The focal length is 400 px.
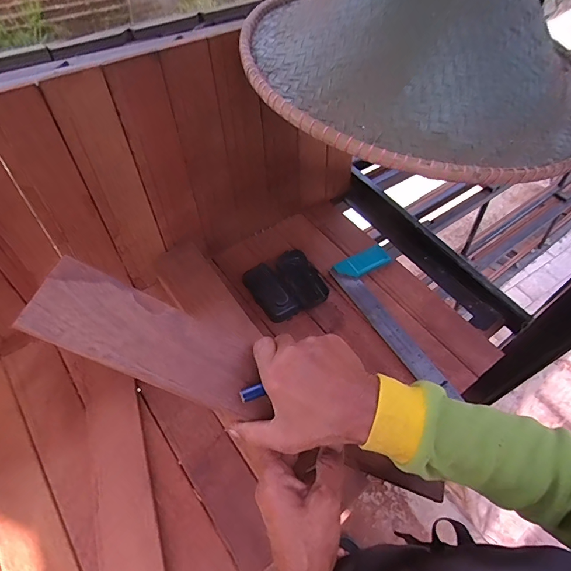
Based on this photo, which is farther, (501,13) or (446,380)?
(446,380)

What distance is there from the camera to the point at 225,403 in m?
0.335

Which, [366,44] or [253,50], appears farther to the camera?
[253,50]

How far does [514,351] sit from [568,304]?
0.125m

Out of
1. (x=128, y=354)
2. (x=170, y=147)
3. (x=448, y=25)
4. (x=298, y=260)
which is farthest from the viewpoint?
(x=298, y=260)

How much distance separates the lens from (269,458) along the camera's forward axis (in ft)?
1.119

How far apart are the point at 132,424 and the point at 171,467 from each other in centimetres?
7.4

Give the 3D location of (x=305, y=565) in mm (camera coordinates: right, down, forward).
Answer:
(15, 208, 294)

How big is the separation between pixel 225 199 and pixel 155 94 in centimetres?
19.5

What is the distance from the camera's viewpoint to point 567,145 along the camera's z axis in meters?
0.398

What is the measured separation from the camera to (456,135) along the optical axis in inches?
14.62

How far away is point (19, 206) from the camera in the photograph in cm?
46.7

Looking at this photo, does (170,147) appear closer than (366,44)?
No

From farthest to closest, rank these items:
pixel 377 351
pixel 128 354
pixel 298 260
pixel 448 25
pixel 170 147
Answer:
pixel 298 260
pixel 377 351
pixel 170 147
pixel 448 25
pixel 128 354

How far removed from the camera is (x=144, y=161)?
1.706 feet

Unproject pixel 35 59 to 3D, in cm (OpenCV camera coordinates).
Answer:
(-28.4, -25.7, 45.0)

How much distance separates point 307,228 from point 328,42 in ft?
1.174

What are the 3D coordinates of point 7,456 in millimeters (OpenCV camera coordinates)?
(-339, 209, 483)

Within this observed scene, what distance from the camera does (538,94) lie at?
38.9 cm

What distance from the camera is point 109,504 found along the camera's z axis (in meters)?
0.451

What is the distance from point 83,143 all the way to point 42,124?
0.045 metres

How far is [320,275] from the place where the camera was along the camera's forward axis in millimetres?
673

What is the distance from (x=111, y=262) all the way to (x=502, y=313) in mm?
617
